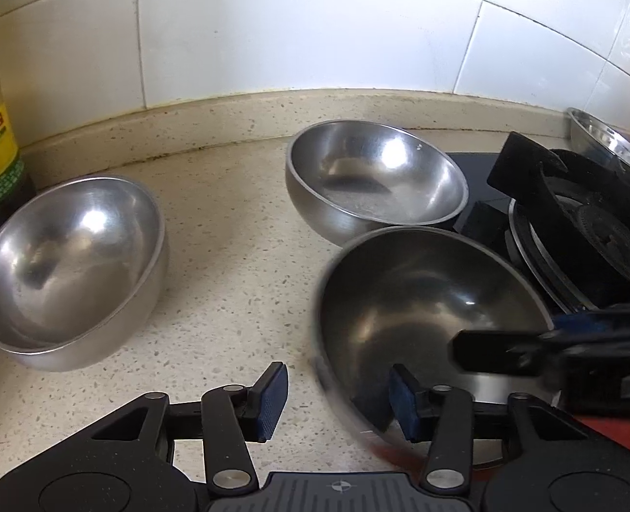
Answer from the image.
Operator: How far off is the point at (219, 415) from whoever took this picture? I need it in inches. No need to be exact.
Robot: 3 in
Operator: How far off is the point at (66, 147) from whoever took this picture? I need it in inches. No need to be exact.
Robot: 10 in
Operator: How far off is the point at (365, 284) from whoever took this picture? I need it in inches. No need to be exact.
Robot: 7 in
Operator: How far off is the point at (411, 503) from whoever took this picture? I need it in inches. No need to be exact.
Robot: 2 in
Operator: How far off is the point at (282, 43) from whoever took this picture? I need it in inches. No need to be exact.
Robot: 11 in
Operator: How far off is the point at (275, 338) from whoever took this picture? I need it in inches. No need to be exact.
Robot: 8 in
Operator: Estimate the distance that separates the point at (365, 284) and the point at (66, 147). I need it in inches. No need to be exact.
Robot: 11 in
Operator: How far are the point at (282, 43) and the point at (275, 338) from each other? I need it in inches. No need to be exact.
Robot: 10 in
